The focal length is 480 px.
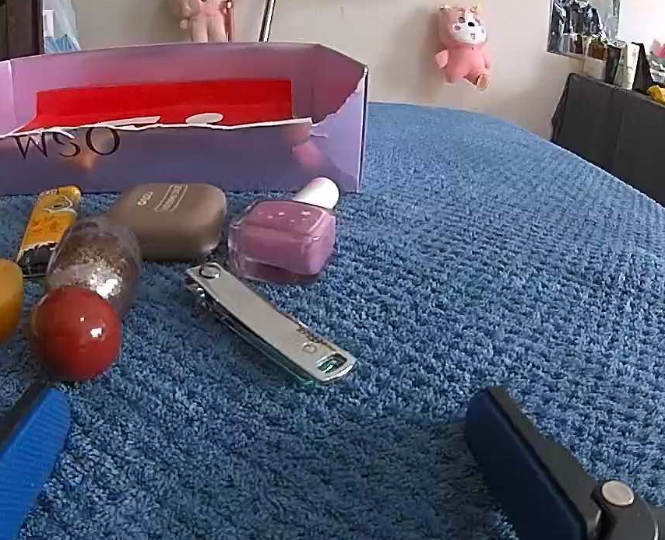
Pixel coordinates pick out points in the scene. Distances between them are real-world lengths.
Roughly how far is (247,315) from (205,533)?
0.220ft

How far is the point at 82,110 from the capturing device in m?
0.387

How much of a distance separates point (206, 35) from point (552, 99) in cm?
107.8

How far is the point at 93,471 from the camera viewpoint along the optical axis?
0.089 m

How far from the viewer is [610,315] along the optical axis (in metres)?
0.163

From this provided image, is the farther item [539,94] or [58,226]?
[539,94]

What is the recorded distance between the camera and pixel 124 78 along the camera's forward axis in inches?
15.17

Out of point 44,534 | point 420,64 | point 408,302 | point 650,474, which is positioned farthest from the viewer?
point 420,64

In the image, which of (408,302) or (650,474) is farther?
(408,302)

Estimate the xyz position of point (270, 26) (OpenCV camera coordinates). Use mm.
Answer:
(-153, -664, 1172)

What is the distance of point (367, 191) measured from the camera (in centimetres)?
25.5

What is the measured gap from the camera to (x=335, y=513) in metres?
0.089

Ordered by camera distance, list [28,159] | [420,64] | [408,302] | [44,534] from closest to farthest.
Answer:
[44,534]
[408,302]
[28,159]
[420,64]

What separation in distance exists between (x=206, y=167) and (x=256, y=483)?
6.80 inches

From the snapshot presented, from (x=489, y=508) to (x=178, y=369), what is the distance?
8.6 cm

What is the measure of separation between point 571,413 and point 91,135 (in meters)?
0.228

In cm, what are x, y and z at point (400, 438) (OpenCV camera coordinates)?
(1.7, 4.0, 10.9)

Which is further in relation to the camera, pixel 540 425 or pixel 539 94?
pixel 539 94

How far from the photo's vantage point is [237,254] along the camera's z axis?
0.550ft

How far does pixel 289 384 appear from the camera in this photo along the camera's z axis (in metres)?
0.123

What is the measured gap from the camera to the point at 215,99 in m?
0.404

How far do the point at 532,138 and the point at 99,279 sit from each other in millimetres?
447

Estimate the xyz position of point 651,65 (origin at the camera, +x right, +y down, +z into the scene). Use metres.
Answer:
(1.045, -0.625, 1.173)
